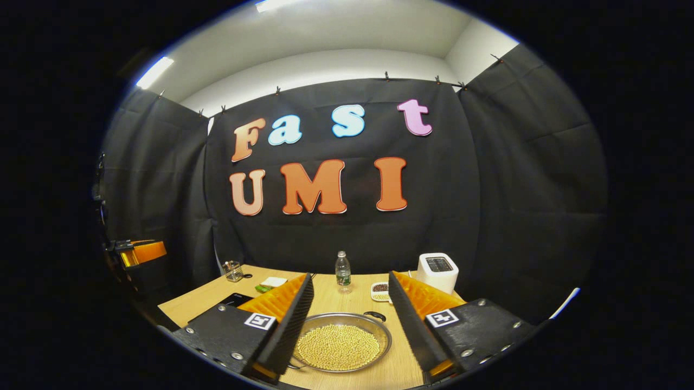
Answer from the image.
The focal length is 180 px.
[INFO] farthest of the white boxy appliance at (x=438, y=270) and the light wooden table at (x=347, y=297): the light wooden table
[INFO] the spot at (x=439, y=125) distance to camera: 33.8 in
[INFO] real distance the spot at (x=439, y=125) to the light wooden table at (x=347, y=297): 44.8 in
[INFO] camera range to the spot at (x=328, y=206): 35.3 in
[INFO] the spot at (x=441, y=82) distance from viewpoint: 34.0 in
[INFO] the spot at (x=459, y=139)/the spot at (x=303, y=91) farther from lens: the spot at (x=303, y=91)
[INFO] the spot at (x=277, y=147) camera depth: 37.3 in
